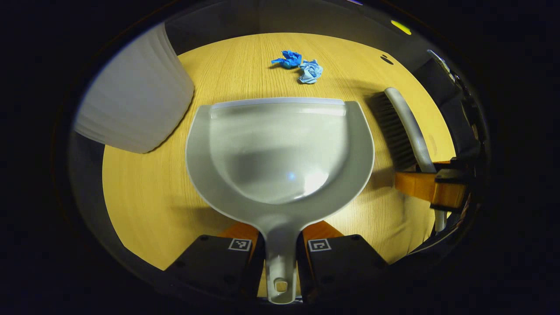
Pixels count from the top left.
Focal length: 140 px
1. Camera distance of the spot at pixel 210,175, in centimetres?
Maybe 13.5 centimetres.
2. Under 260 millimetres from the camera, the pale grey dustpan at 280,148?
Yes.
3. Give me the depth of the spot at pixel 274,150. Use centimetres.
Depth: 15.6 centimetres.
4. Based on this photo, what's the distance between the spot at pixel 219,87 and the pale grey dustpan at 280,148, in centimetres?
About 16.5 centimetres, straight-line.
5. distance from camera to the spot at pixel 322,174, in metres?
The depth is 0.150 metres.
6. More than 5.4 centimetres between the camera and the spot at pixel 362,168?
Yes.
